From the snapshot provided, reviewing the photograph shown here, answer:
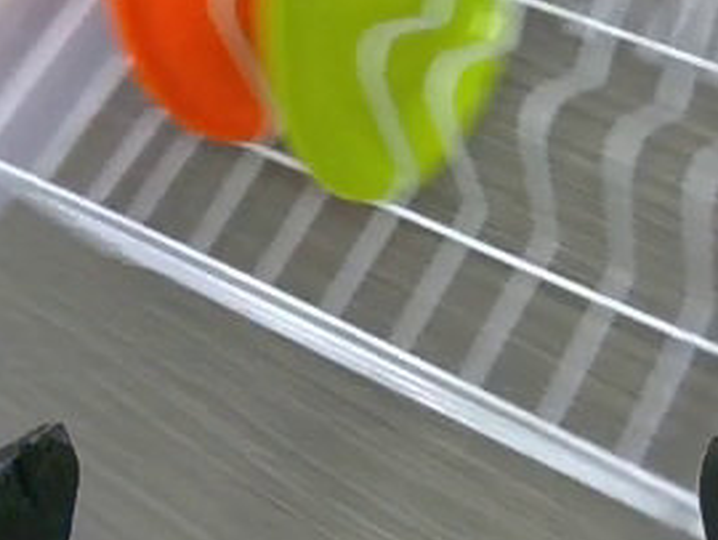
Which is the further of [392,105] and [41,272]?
[41,272]

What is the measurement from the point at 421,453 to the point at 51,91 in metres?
0.229

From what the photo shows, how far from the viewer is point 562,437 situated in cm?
36.1

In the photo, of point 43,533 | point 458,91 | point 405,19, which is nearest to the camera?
point 43,533

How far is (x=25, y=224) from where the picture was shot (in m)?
0.448

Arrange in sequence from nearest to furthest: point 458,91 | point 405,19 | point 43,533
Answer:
1. point 43,533
2. point 405,19
3. point 458,91

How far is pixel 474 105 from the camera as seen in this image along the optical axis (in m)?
0.429

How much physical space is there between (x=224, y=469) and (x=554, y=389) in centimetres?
12.6

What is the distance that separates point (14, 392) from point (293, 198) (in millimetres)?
134

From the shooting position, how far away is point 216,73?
39.4 cm

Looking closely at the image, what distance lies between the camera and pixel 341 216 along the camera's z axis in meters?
0.424

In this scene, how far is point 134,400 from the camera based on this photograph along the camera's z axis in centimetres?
40.6

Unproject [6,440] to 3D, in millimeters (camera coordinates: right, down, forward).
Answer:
(-135, 66, 407)

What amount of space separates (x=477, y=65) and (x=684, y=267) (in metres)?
0.116

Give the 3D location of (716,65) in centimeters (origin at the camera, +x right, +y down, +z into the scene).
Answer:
(14.7, -8.4, 42.6)

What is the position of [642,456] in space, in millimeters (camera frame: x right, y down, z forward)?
(101, 67, 366)

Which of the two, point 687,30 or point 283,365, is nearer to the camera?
point 283,365

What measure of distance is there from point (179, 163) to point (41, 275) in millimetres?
73

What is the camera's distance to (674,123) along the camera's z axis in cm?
42.0

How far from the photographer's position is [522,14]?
45.4 cm

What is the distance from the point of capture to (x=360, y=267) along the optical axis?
1.357ft

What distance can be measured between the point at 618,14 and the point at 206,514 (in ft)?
0.878

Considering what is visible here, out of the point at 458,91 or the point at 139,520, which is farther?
the point at 458,91
